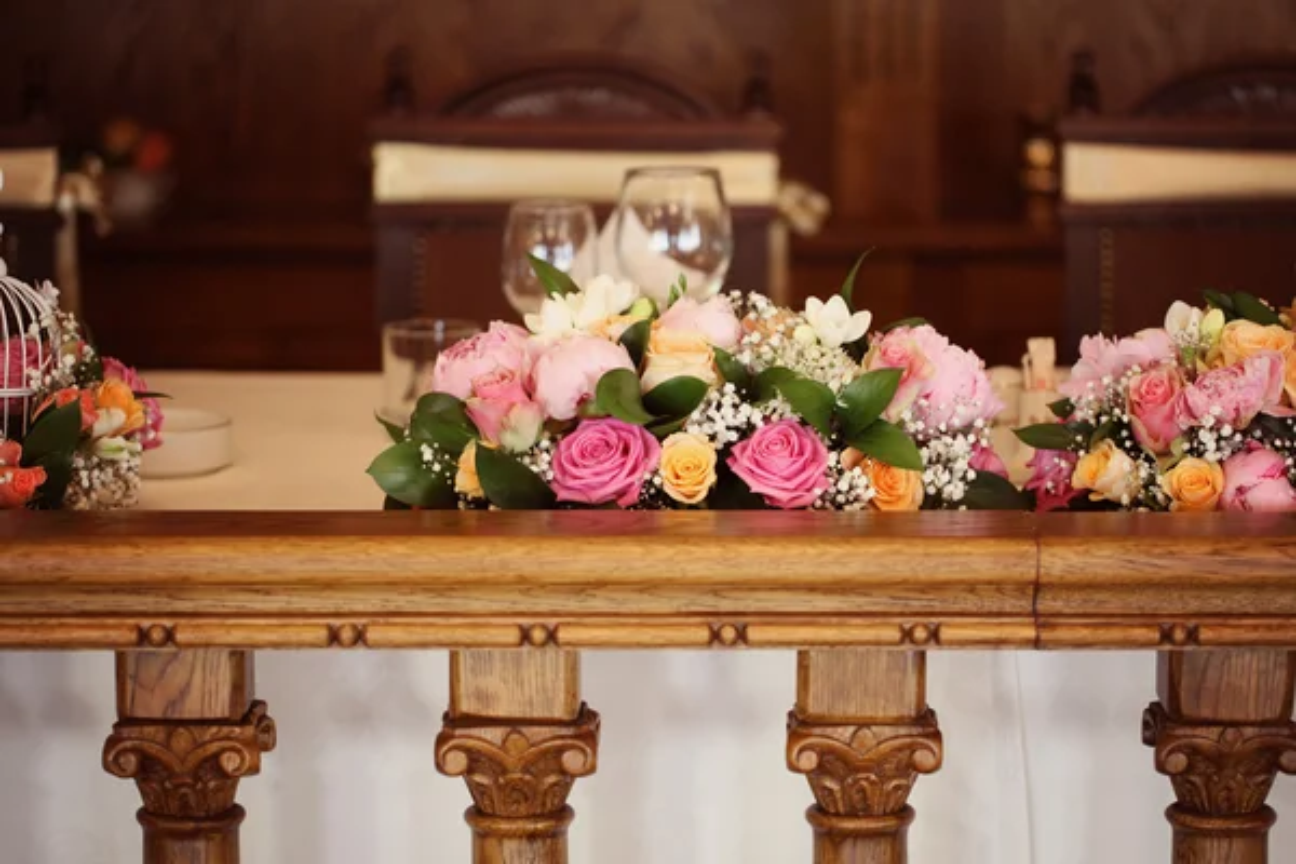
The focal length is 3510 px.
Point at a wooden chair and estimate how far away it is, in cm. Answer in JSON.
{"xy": [534, 160], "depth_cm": 417.4}
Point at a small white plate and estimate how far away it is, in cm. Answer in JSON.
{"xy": [191, 446], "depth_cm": 294.7}
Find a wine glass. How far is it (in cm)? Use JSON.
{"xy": [675, 230], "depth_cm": 314.1}
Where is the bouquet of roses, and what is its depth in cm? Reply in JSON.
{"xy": [700, 411], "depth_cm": 235.5}
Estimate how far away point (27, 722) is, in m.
2.24
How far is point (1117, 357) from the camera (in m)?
2.48
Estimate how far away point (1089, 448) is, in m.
2.46
